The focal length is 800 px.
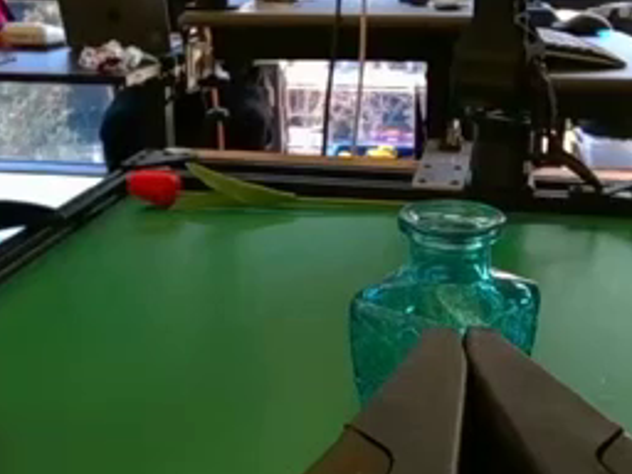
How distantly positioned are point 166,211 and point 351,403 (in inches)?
14.06

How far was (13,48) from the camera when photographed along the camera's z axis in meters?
2.459

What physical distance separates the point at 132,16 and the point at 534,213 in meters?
1.873

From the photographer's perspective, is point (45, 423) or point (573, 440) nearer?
point (573, 440)

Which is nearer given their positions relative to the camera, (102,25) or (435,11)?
(435,11)

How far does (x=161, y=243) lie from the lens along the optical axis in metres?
0.671

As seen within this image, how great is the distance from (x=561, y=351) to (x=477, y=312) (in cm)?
18.4

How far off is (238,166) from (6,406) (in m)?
0.441

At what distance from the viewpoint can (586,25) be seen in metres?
1.601

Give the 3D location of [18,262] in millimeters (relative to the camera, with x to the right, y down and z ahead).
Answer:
(-220, 19, 619)

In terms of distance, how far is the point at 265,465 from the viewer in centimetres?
39.3

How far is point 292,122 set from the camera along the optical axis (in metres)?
2.975

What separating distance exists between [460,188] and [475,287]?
1.394 feet

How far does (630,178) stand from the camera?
75.6cm

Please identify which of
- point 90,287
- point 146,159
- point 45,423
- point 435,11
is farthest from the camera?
point 435,11

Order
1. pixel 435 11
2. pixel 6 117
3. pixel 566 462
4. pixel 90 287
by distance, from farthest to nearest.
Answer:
pixel 6 117, pixel 435 11, pixel 90 287, pixel 566 462

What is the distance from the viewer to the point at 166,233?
2.261 ft

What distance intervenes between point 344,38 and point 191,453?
2.606 ft

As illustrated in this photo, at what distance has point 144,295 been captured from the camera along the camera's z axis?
0.574m

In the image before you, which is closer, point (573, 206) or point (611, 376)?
point (611, 376)

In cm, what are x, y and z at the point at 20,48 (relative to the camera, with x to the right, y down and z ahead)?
(-87.4, -56.5, 246.0)

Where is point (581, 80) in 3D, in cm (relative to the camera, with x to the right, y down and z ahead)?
(37.2, -21.9, 108.6)

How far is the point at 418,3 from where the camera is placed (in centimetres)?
120.6
